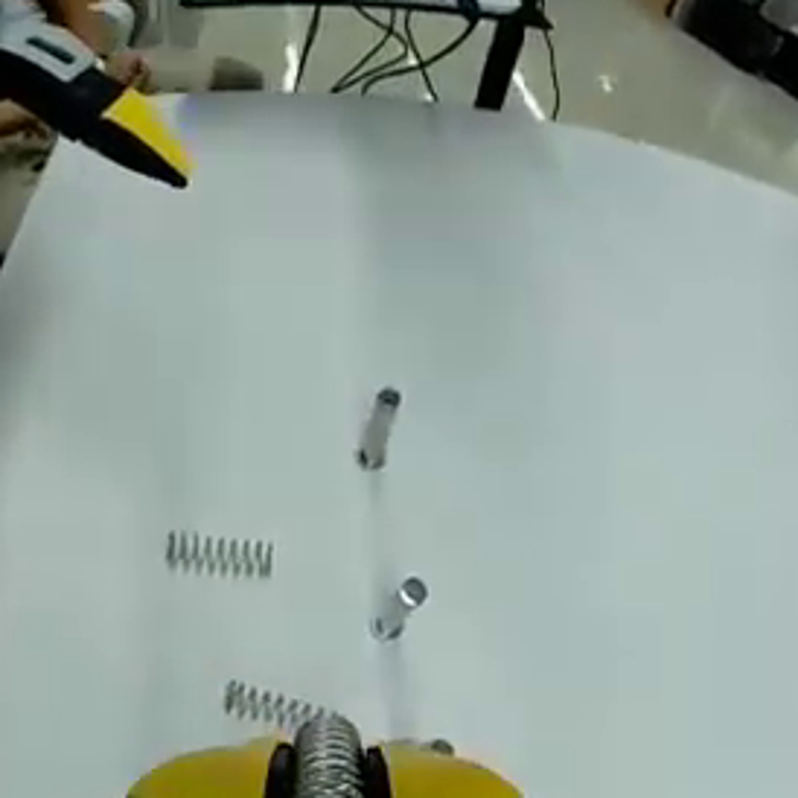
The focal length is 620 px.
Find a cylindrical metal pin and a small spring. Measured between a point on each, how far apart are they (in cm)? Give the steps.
Cylindrical metal pin: at (371, 452), depth: about 32.2 cm
Small spring: at (216, 554), depth: about 30.3 cm
Gap in the image plane: about 9.4 cm
Depth gap = 32.2 - 30.3 = 1.9 cm
Total distance = sqrt(gap in the image plane^2 + depth gap^2) = sqrt(9.4^2 + 1.9^2) = 9.6 cm
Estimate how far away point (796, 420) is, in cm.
38.6
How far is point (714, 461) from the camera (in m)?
0.357
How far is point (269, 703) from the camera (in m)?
0.272
